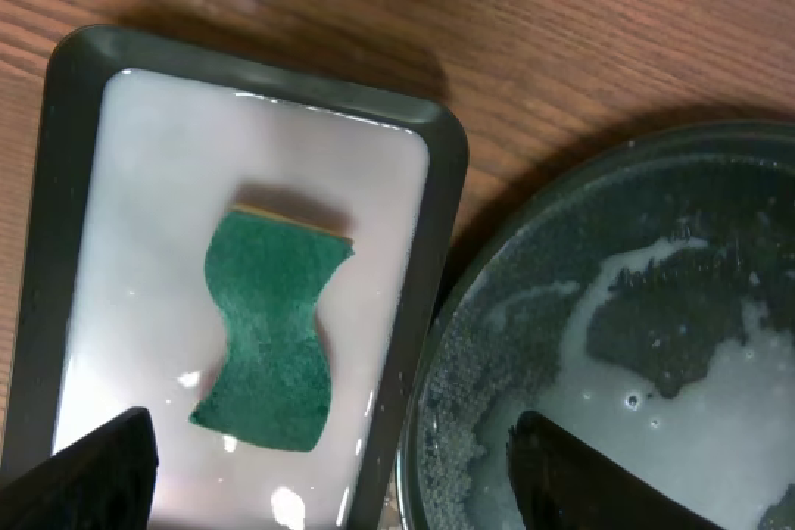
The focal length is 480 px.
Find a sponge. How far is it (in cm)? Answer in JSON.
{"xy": [276, 256], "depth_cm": 22.8}
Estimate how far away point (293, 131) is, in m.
0.245
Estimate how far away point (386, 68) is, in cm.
24.8
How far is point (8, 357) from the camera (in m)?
0.255
